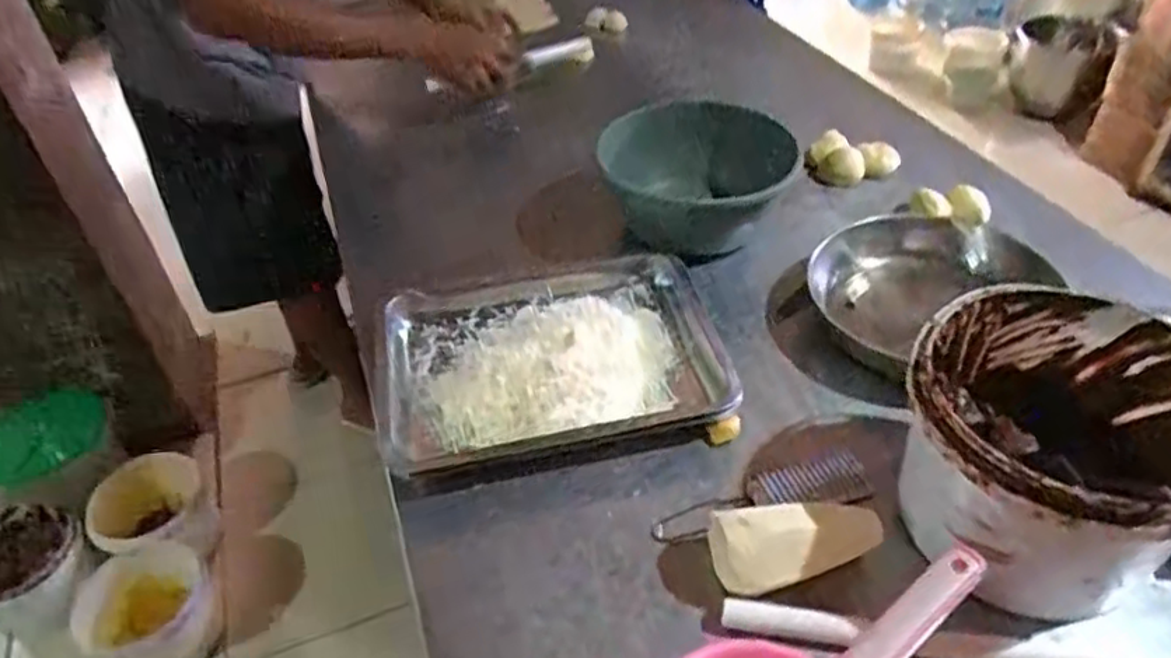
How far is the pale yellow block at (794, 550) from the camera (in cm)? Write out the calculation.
Endpoints: (711, 556), (883, 538)
Physical size ≈ 13.9 cm
Size in the image = √((883 - 711)² + (556 - 538)²) = 173 px
Focal length ≈ 780 px
Distance = focal length × physical size / size in the image = 780 × 13.9 / 173 = 62.7 cm
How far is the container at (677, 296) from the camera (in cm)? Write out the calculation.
Endpoints: (372, 394), (728, 355)
Physical size ≈ 37.4 cm
Size in the image = √((728 - 372)² + (394 - 355)²) = 358 px
Distance = focal length × physical size / size in the image = 780 × 37.4 / 358 = 81.5 cm
